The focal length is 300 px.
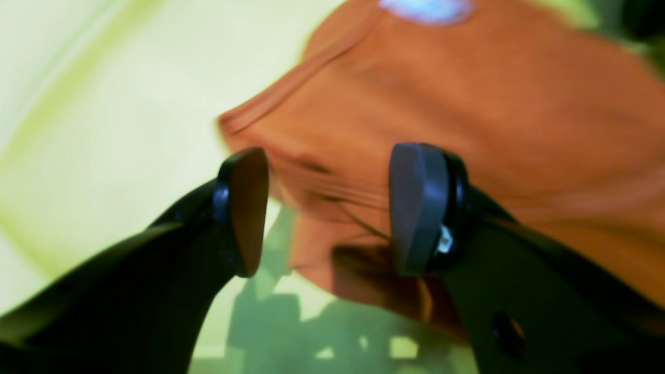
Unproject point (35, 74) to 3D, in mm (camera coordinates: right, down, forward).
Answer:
(-179, -68, 179)

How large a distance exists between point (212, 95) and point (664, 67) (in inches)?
10.09

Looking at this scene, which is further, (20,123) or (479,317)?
(20,123)

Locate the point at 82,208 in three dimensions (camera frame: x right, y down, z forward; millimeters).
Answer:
(-128, 11, 152)

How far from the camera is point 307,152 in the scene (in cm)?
14.1

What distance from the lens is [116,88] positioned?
173 mm

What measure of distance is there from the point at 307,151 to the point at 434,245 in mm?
79

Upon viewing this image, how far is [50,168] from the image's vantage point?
6.29 inches

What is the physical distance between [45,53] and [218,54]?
0.111 meters

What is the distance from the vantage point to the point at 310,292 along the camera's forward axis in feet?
0.444

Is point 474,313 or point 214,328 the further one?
point 214,328

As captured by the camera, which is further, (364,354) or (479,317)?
(364,354)

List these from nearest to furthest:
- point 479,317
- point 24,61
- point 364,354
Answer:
point 479,317 → point 364,354 → point 24,61

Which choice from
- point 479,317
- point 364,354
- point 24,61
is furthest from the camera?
point 24,61

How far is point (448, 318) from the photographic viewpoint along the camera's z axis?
12.6cm

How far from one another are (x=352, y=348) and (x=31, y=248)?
0.166 m

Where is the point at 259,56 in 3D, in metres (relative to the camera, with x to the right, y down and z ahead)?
(-0.042, -0.076, 0.175)

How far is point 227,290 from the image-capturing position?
5.44 inches

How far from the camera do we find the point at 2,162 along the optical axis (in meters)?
0.163

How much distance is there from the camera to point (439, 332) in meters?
0.127

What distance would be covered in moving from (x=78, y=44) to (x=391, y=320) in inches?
9.47

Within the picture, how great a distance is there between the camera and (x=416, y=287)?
0.128 meters

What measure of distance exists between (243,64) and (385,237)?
0.415 ft
